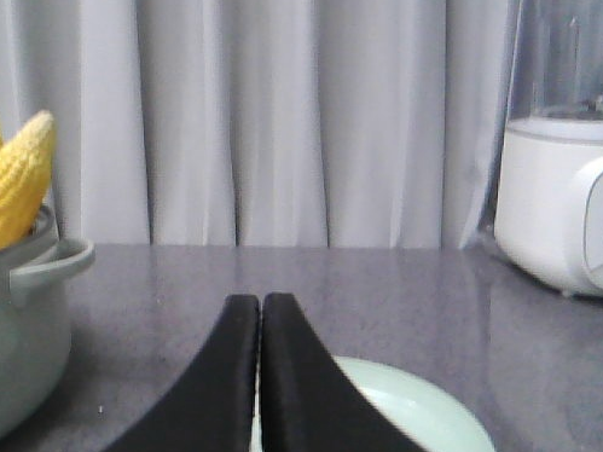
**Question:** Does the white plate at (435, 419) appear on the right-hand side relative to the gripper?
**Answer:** Yes

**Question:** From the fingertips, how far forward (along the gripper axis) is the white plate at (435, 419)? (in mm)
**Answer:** Roughly 209 millimetres

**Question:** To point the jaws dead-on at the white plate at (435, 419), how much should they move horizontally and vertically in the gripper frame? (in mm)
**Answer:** 116 millimetres right / 209 millimetres down

